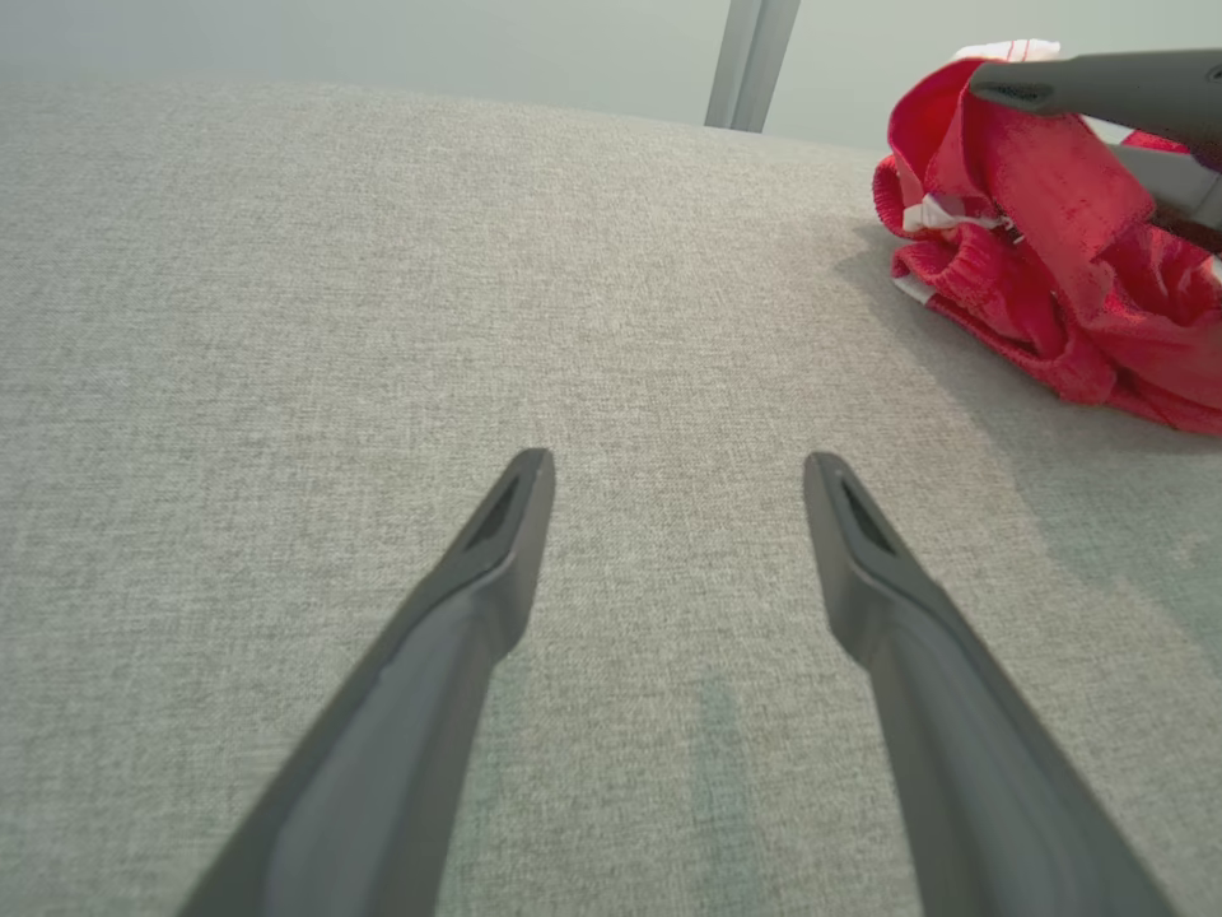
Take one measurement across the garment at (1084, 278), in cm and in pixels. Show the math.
True span ≈ 6.9 cm
Opposite edges: (1023, 369), (1144, 191)
Apparent span = sqrt((1144 - 1023)^2 + (369 - 191)^2) = 215 px
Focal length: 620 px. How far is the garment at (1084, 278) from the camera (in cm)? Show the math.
Distance from the camera = focal length * true span / apparent span = 620 * 6.9 / 215 = 19.9 cm
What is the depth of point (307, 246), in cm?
21.4
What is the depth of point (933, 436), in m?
0.205
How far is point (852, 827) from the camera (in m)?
0.131
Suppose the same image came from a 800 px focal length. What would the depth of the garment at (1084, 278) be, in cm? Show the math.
Distance from the camera = focal length * true span / apparent span = 800 * 6.9 / 215 = 25.7 cm
